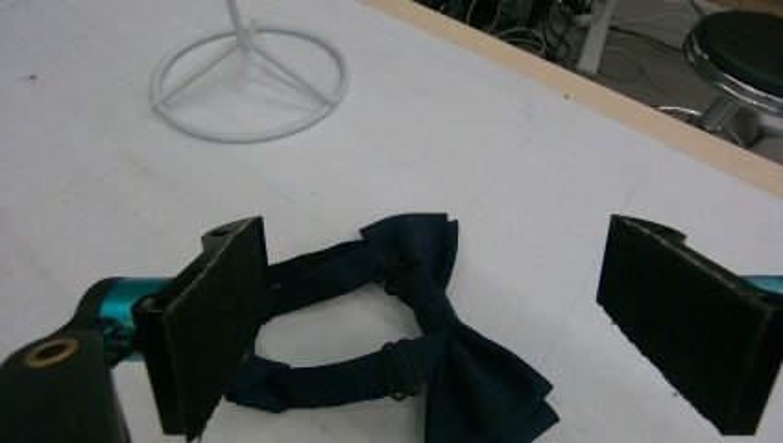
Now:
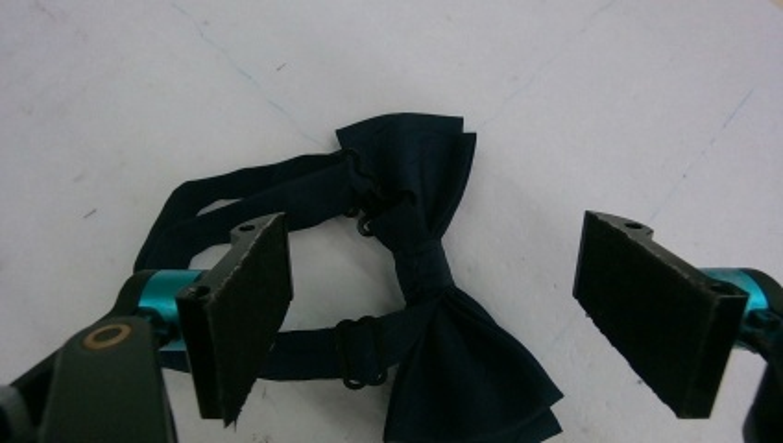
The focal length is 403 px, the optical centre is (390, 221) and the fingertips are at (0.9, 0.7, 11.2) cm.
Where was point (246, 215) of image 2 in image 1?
[304, 286]
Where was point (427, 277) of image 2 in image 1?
[439, 315]
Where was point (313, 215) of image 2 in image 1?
[351, 283]
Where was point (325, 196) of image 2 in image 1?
[360, 268]
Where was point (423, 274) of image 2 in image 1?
[436, 313]
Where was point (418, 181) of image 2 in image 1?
[422, 254]
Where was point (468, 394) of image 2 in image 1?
[483, 396]
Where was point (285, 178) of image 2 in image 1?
[332, 256]
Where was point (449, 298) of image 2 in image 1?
[458, 327]
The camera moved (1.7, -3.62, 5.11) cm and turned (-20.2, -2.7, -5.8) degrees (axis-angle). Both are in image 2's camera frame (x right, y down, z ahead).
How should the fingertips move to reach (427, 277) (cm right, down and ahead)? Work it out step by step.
In image 1: (439, 315)
Lens distortion: small
Corrected for the turn = (439, 315) rotated by (20.2, 2.7, 5.8) degrees = (455, 177)
Parallax in y = 177 - 277 = -100 px
Pixels from centre = 177 - 221 = -44 px
Depth = (focal length * move down - pixels from centre * move ahead) / parallax = (403 * (-3.62) - (-44) * 5.11) / (-100) = (-1458.86 - (-224.84)) / (-100) = -1234.02 / (-100) = 12.3 cm
Right of the camera = (x - centre x) * depth / focal length = (427 - 390) * 12.3 / 403 = 1.1 cm
Down from the camera = (y - centre y) * depth / focal length = (277 - 221) * 12.3 / 403 = 1.7 cm
Offset = (right, down, depth) - fingertips = (1.1, 1.7, 12.3) - (0.9, 0.7, 11.2) = (0.2, 1.0, 1.1) cm
Between the fingers? maybe
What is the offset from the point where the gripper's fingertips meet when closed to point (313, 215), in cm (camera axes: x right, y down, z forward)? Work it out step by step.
In image 1: (351, 283)
Lens distortion: small
Corrected for the turn = (351, 283) rotated by (20.2, 2.7, 5.8) degrees = (371, 136)
Parallax in y = 136 - 215 = -79 px
Pixels from centre = 136 - 221 = -85 px
Depth = (focal length * move down - pixels from centre * move ahead) / parallax = (403 * (-3.62) - (-85) * 5.11) / (-79) = (-1458.86 - (-434.35)) / (-79) = -1024.51 / (-79) = 13.0 cm
Right of the camera = (x - centre x) * depth / focal length = (313 - 390) * 13.0 / 403 = -2.5 cm
Down from the camera = (y - centre y) * depth / focal length = (215 - 221) * 13.0 / 403 = -0.2 cm
Offset = (right, down, depth) - fingertips = (-2.5, -0.2, 13.0) - (0.9, 0.7, 11.2) = (-3.4, -0.9, 1.8) cm
Between the fingers? no
